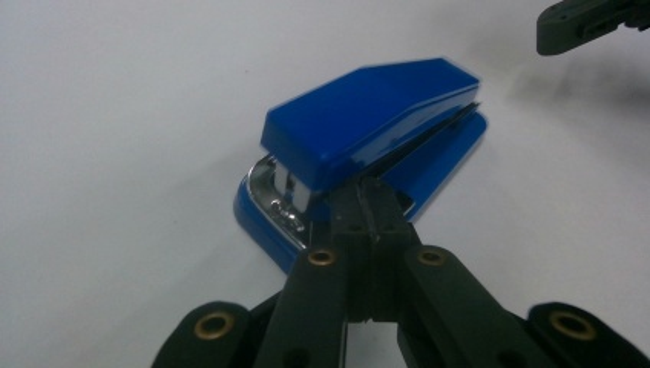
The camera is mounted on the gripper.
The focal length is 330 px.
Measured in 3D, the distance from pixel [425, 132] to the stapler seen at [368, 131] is 4.8 centimeters.
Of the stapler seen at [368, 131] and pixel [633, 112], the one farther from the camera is pixel [633, 112].
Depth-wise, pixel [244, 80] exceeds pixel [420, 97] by 8.4 centimeters.
